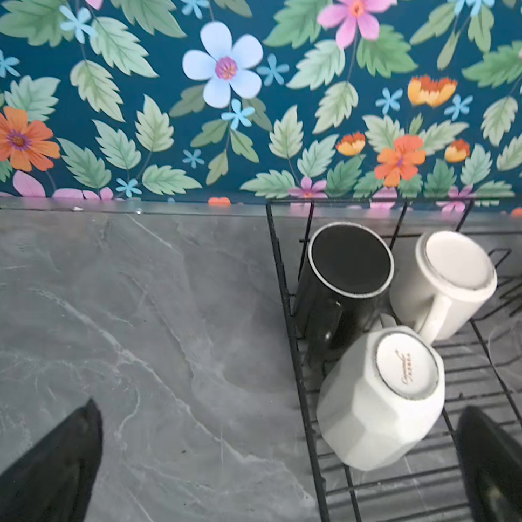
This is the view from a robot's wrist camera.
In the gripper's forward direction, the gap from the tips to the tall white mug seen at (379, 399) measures 10 cm.
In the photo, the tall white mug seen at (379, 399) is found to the right of the gripper.
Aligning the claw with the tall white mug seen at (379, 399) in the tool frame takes 7 cm to the right and 12 cm down.
